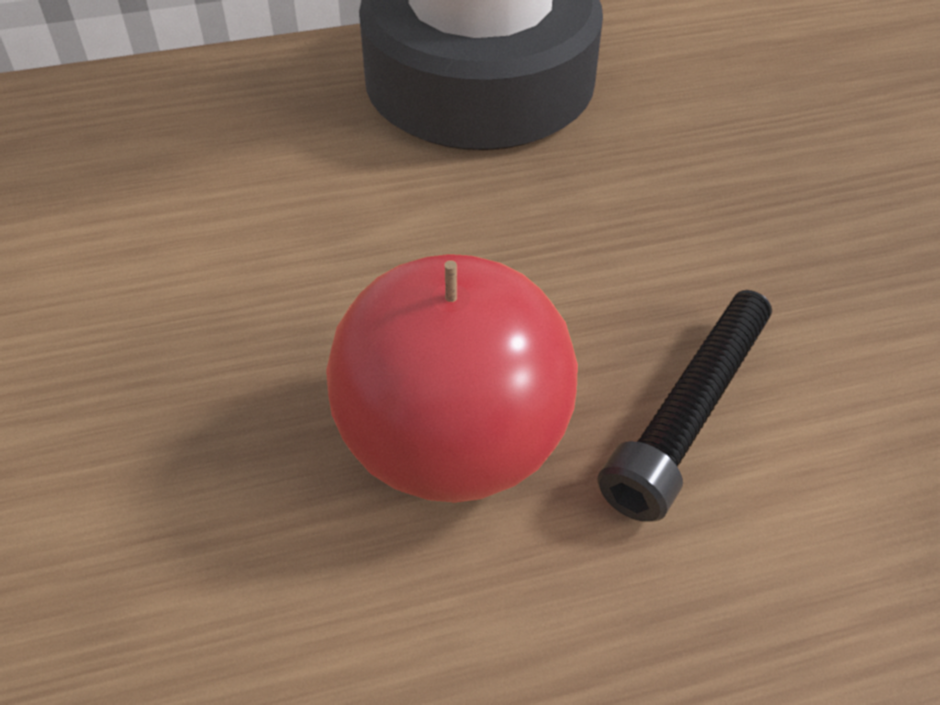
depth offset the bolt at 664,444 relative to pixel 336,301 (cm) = -5.0
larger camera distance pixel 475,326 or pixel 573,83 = pixel 573,83
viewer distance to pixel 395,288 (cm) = 21.6
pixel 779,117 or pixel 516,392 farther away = pixel 779,117
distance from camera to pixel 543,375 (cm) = 21.1
